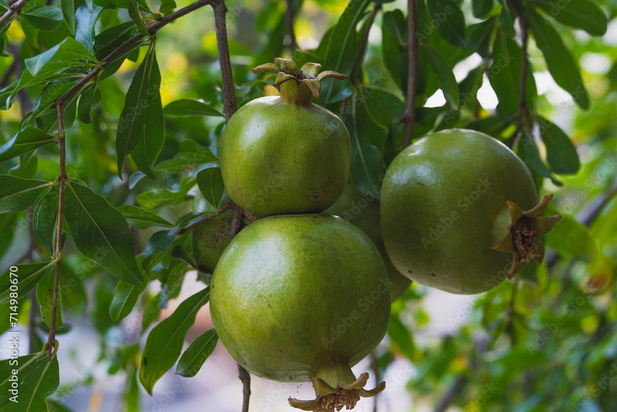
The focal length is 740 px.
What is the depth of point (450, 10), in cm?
44.3
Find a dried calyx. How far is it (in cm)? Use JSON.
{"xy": [300, 78], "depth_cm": 33.3}
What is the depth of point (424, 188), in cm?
36.4
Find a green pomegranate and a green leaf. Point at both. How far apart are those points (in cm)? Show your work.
Green pomegranate: pixel (461, 212), depth ≈ 35.4 cm
Green leaf: pixel (134, 112), depth ≈ 37.2 cm
Difference across the image ≈ 16.9 cm
Depth difference = 37.2 - 35.4 = 1.8 cm
Total distance = sqrt(difference across the image^2 + depth difference^2) = sqrt(16.9^2 + 1.8^2) = 17.0 cm
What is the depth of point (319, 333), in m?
0.300
